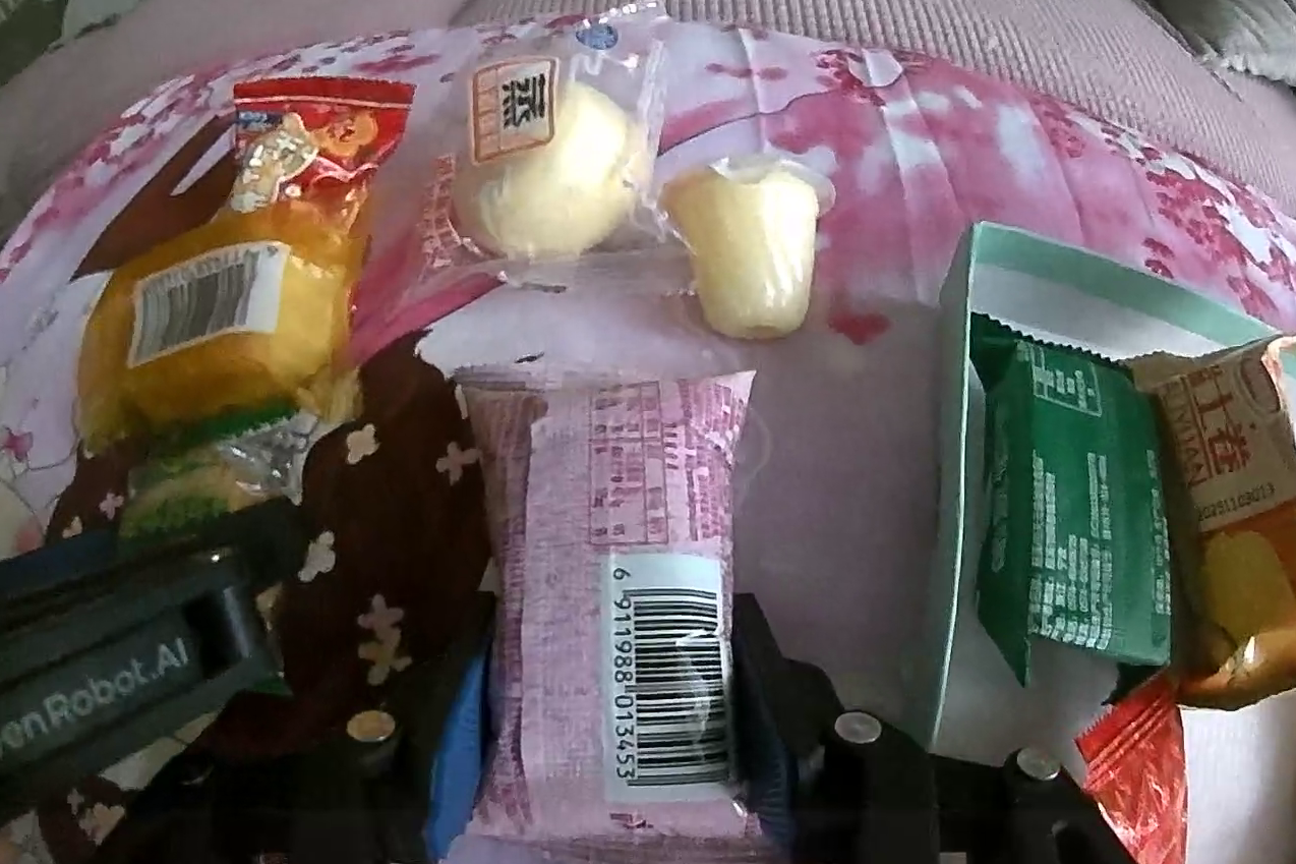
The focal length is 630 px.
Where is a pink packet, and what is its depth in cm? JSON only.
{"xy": [611, 482], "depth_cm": 10.7}
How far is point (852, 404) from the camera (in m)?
0.14
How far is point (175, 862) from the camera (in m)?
0.05
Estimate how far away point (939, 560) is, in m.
0.11
